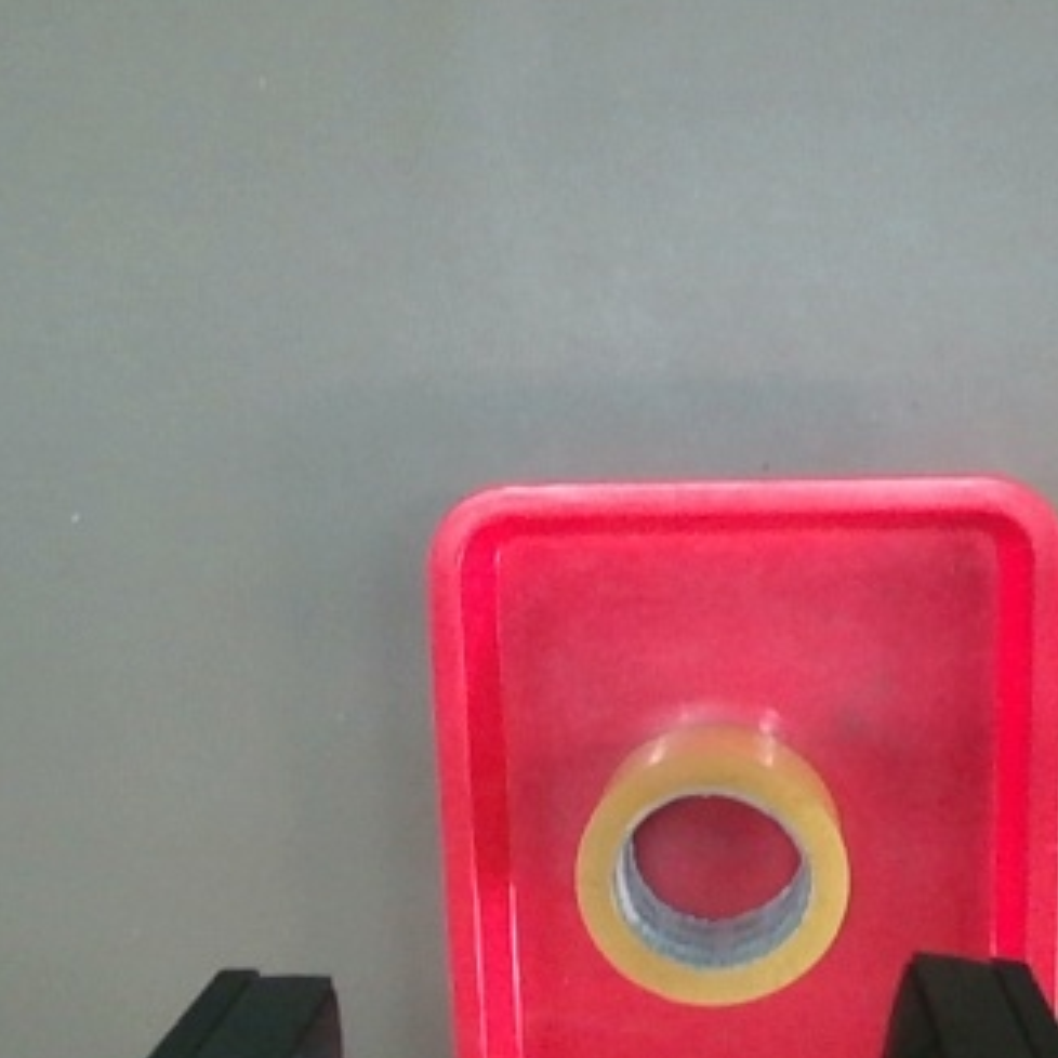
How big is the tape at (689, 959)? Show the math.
Actual span ≈ 11.6 cm
Edge pixels: (680, 733), (740, 1002)
Apparent span = √((740 - 680)² + (1002 - 733)²) = 276 px
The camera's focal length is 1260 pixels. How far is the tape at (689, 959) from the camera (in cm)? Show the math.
Distance from the camera = focal length · actual span / apparent span = 1260 · 11.6 / 276 = 53.0 cm
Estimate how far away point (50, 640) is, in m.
0.573
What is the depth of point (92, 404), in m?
0.556
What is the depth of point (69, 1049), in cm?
60.3
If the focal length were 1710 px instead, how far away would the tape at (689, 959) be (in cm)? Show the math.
Distance from the camera = focal length · actual span / apparent span = 1710 · 11.6 / 276 = 71.9 cm
